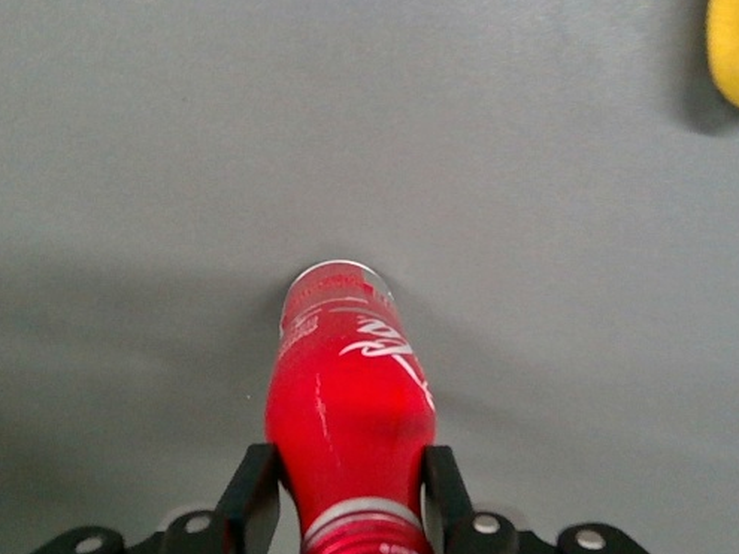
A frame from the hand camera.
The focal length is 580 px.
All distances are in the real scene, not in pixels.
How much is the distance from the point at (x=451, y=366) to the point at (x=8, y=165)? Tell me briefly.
~230mm
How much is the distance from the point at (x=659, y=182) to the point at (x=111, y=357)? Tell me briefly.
~282mm
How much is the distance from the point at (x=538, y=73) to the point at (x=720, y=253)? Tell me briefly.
~130mm
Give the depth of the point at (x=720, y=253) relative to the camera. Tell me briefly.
The point at (x=720, y=253) sits about 283mm away.
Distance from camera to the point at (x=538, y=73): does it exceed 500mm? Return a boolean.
false
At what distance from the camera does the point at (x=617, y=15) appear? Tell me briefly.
253mm from the camera.
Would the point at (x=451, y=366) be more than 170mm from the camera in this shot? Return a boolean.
true
